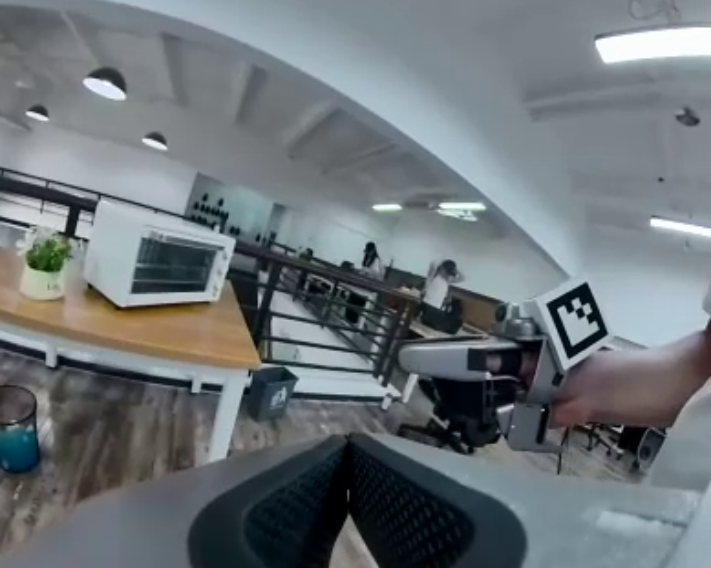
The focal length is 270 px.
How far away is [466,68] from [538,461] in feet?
13.05

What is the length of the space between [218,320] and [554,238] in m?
4.38

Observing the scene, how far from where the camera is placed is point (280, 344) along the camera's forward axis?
7.192 feet

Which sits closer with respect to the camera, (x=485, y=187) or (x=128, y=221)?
(x=128, y=221)

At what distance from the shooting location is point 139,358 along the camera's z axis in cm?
59.1

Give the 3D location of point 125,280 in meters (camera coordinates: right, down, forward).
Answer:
(-0.649, -0.015, 0.644)

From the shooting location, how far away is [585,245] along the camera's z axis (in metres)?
4.15

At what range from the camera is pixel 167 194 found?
548.2 centimetres

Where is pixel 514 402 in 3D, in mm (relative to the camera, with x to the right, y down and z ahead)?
(141, 104, 213)

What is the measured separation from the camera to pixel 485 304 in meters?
5.48

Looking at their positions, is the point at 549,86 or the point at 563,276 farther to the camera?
the point at 563,276

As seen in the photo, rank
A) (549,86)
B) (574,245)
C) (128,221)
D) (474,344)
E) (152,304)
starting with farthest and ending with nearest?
(574,245) > (549,86) > (152,304) > (128,221) > (474,344)

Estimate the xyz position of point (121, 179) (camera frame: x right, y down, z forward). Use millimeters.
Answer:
(-5188, -2369, 4845)

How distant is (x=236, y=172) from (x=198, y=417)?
5688 mm

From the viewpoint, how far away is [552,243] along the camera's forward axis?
11.578 feet

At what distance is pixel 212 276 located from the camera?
100.0 centimetres

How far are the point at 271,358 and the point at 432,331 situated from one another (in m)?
1.57

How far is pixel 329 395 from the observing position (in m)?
2.21

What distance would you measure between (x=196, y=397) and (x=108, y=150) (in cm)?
635.4

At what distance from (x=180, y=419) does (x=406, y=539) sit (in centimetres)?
180.6

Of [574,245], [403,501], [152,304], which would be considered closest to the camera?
[403,501]

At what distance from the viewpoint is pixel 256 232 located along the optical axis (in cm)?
666.6

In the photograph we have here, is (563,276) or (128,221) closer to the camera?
(128,221)
